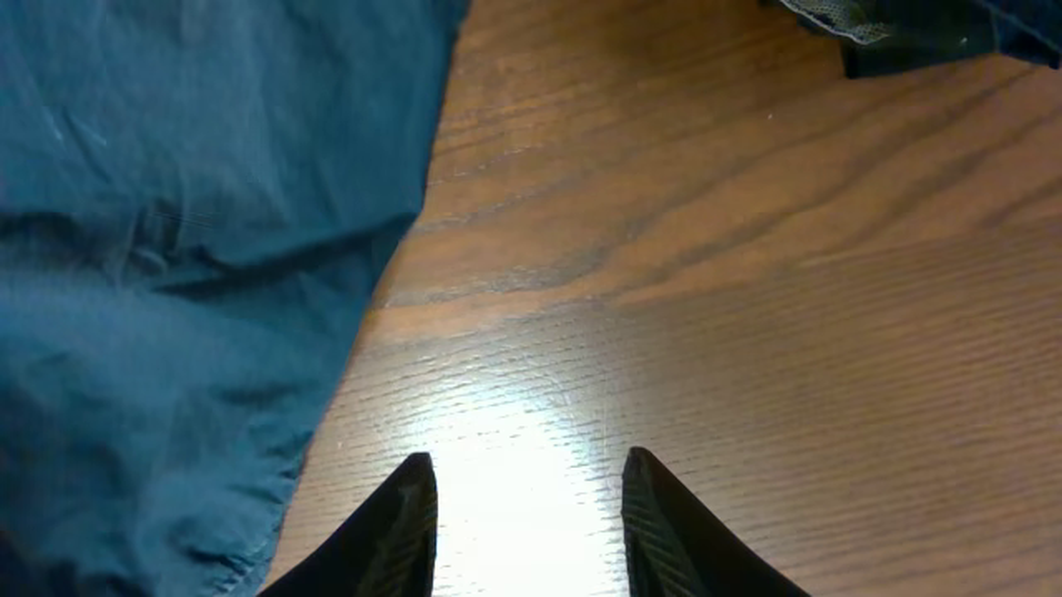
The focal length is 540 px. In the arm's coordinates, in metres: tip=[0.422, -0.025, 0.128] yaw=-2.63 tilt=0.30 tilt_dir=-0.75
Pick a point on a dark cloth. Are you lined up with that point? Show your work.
Dark cloth: at (219, 123)
Where the gripper would land: (558, 332)
Error right in the picture ≈ -0.147 m
Error up in the picture ≈ 0.088 m
Picture right, in the arm's axes = (cos(yaw), sin(yaw)) = (cos(-2.63), sin(-2.63)) = (-0.872, -0.490)
Picture up, in the arm's axes = (-sin(yaw), cos(yaw)) = (0.490, -0.872)
Move = error right * picture right + error up * picture up = -0.147 * (-0.872, -0.490) + 0.088 * (0.490, -0.872) = (0.171, -0.005) m
New position = tip + move = (0.422, -0.025) + (0.171, -0.005) = (0.593, -0.030) m
Distance to move = sqrt(0.171^2 + (-0.005)^2) = 0.171 m
Lined up (within 0.02 m)? 0.171 >= 0.02, so no
